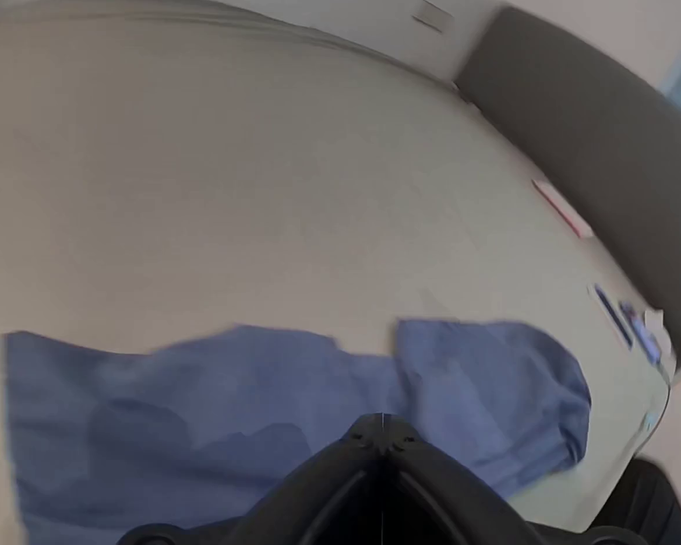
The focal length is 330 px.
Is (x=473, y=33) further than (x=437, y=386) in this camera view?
Yes

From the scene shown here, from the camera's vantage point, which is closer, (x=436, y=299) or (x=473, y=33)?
(x=436, y=299)

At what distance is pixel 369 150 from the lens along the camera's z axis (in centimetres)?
49.5

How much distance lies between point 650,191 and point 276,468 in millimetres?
1094

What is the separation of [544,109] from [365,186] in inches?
39.50

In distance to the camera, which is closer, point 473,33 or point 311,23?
point 311,23

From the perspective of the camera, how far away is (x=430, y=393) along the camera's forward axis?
237 mm

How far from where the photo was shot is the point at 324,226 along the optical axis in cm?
33.5

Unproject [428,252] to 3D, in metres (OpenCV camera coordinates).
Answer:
(0.103, -0.024, 0.381)

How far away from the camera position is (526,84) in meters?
1.006

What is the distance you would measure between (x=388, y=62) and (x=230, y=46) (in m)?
0.735

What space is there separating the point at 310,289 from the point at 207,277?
8.5 centimetres

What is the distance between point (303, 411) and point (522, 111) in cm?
130.5

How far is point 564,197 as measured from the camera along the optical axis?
2.988 feet

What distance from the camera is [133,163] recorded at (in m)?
0.287

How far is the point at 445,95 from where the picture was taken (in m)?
1.127

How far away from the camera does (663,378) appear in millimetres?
465

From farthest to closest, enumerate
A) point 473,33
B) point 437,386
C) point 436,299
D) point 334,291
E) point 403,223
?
1. point 473,33
2. point 403,223
3. point 436,299
4. point 334,291
5. point 437,386

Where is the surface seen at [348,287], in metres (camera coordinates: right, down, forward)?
(0.007, 0.013, 0.295)

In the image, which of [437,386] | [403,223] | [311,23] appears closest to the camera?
[437,386]

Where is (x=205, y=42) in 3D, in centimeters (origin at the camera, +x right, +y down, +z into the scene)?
(-31.3, -50.0, 58.3)

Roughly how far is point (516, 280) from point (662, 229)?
0.686 meters

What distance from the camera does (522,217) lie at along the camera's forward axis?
0.605 m
